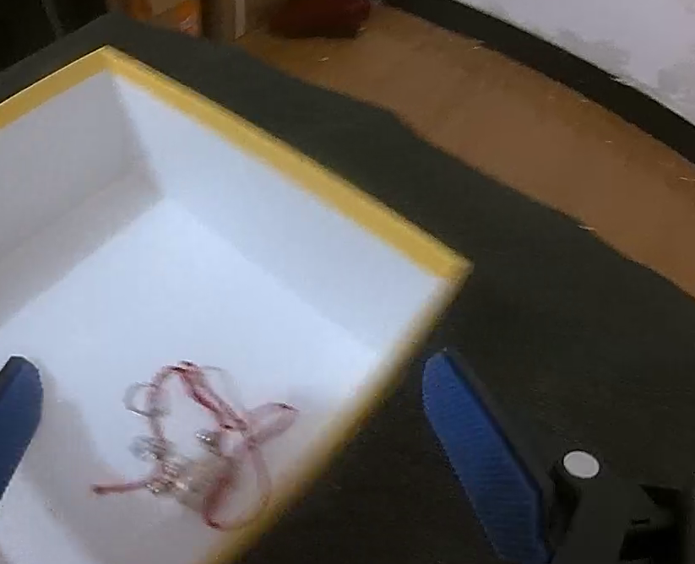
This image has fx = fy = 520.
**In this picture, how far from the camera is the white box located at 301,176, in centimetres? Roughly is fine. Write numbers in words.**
twenty-three centimetres

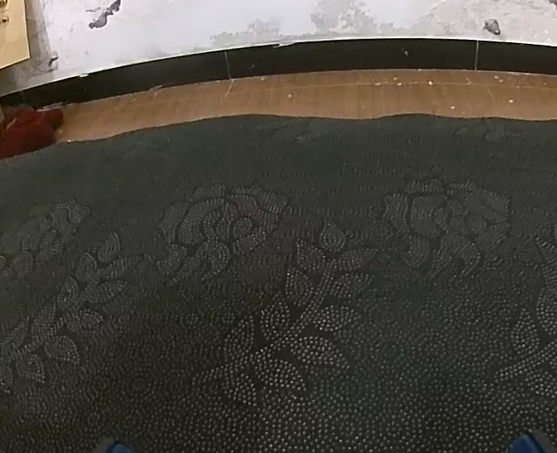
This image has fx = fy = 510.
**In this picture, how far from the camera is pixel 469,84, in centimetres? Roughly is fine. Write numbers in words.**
one hundred forty-five centimetres

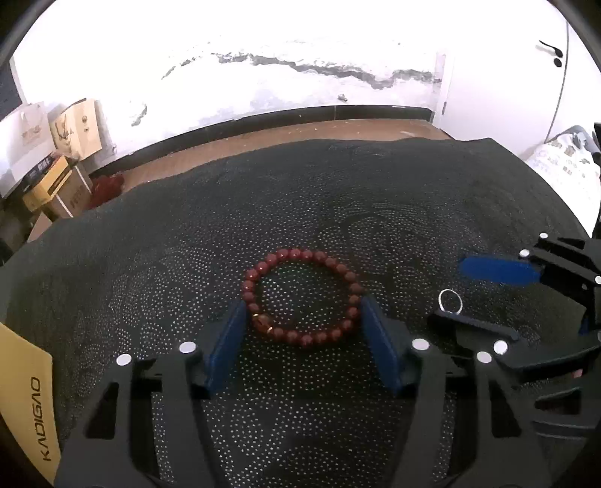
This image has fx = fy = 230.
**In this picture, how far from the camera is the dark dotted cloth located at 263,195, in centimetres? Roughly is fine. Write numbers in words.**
eighteen centimetres

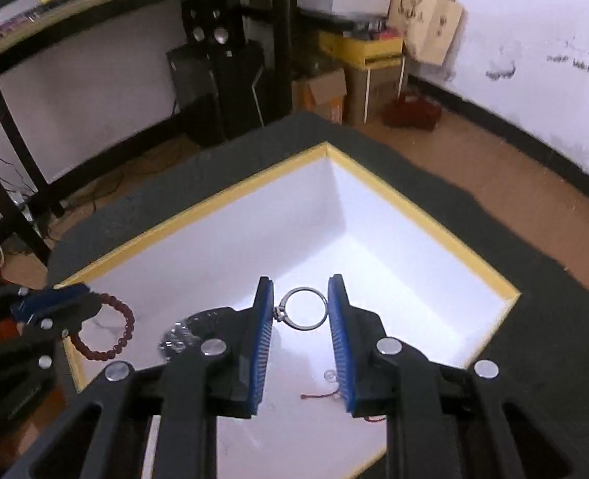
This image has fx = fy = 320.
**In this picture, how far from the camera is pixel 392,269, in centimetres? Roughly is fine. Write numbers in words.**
thirty-four centimetres

